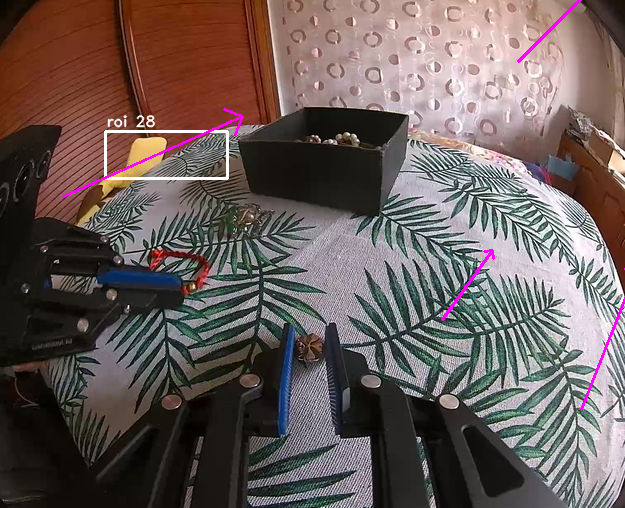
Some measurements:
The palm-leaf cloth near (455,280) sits 144 millimeters from the camera.
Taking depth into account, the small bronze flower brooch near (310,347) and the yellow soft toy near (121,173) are 675 millimeters apart.
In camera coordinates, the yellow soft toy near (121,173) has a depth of 499 millimeters.
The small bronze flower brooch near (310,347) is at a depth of 118 millimeters.
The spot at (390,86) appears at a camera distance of 1618 millimeters.
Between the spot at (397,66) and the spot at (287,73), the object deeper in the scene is the spot at (287,73).
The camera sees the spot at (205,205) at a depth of 239 millimeters.
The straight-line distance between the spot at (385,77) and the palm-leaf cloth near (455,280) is 2061 millimeters.
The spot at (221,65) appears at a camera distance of 889 millimeters.
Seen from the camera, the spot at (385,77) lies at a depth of 1575 millimeters.
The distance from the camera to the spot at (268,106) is 1285 millimeters.
